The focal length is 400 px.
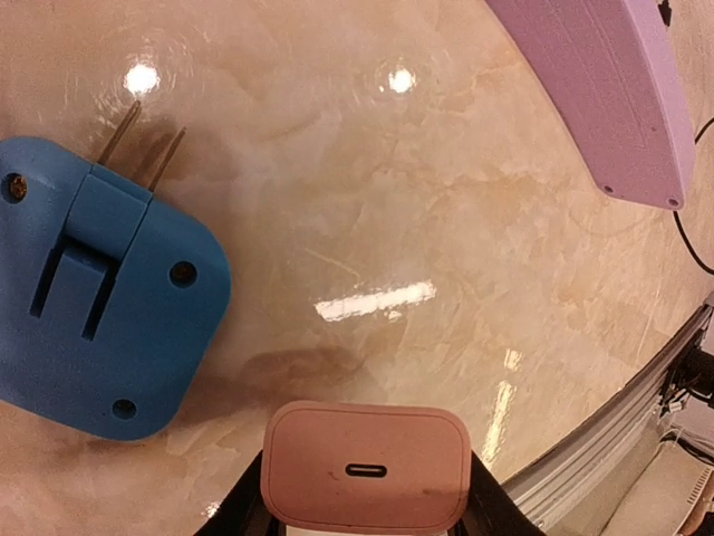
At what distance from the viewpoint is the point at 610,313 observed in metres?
0.224

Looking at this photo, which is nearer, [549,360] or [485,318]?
[485,318]

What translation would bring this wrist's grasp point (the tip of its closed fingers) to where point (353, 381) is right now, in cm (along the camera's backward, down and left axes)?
(-3.3, -1.4, 0.3)

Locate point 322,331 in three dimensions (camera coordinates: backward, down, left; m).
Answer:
(-0.116, 0.018, 0.010)

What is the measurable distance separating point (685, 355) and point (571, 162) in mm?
511

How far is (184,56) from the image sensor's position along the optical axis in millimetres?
76

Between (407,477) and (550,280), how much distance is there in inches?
5.24

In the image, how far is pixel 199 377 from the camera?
0.101 metres

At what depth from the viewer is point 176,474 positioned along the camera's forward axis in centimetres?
10.4

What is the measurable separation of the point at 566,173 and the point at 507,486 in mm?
200

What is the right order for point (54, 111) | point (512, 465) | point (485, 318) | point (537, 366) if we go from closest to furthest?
1. point (54, 111)
2. point (485, 318)
3. point (537, 366)
4. point (512, 465)

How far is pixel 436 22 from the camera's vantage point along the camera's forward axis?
0.342ft

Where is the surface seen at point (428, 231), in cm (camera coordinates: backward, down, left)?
(-12.5, -1.2, -2.3)

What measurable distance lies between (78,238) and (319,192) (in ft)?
0.200

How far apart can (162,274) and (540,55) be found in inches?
5.50

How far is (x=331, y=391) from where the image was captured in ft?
0.408

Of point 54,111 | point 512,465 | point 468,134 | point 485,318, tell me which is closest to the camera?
point 54,111

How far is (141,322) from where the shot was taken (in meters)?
0.074

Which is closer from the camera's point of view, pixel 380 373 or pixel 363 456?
pixel 363 456

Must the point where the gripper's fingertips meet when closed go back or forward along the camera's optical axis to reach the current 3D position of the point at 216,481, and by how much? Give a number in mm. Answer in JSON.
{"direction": "forward", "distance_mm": 18}

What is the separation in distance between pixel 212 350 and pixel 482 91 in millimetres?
117

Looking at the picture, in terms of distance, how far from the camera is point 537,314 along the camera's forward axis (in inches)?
6.82

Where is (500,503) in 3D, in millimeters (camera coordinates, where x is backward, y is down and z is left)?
(-64, 45, -28)

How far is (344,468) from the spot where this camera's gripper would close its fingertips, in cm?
2.6

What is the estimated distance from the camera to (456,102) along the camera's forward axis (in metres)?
0.116

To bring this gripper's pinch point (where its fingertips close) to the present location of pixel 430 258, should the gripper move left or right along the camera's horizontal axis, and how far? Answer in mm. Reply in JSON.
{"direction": "right", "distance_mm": 22}

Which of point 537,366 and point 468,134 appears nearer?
point 468,134
